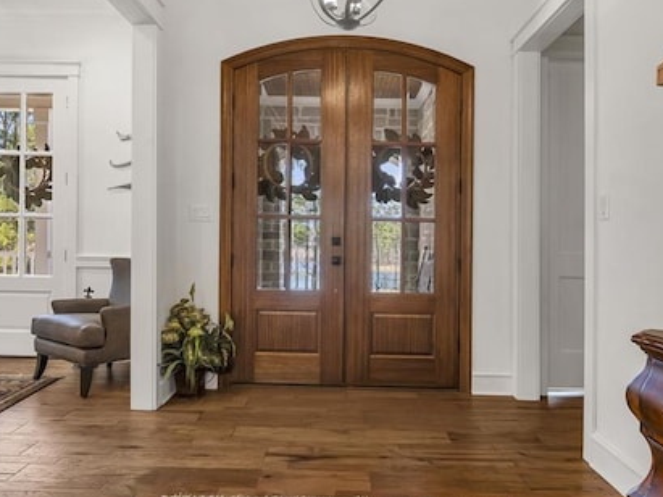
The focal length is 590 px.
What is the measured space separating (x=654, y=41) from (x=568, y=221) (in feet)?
6.79

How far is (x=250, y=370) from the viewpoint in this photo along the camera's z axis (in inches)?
161

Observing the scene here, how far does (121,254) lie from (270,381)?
5.67 ft

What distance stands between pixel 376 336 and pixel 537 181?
1486 mm

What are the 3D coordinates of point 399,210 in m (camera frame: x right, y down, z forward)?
(0.47, -0.26, 4.07)

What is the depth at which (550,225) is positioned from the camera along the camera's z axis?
162 inches

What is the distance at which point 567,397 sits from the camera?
394 cm

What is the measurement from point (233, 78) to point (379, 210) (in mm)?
1349

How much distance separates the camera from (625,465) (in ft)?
7.95

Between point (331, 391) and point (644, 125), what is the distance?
2.53 m

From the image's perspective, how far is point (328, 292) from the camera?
4051 mm

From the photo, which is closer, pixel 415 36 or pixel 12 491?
pixel 12 491

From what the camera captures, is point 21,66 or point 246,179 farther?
point 21,66

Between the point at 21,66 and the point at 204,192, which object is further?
the point at 21,66

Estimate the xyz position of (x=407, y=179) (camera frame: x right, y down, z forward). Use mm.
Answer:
(523, -475, 4055)

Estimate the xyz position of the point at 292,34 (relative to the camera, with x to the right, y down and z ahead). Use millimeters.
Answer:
(-263, -1454, 3956)

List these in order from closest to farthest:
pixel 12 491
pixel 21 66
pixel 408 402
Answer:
pixel 12 491 → pixel 408 402 → pixel 21 66

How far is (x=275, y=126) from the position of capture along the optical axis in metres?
4.04

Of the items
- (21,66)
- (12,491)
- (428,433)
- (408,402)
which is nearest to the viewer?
(12,491)

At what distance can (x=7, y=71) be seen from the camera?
4.80m

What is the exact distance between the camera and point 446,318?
4.06 m

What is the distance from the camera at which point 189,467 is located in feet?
8.92

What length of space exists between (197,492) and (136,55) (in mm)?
2535
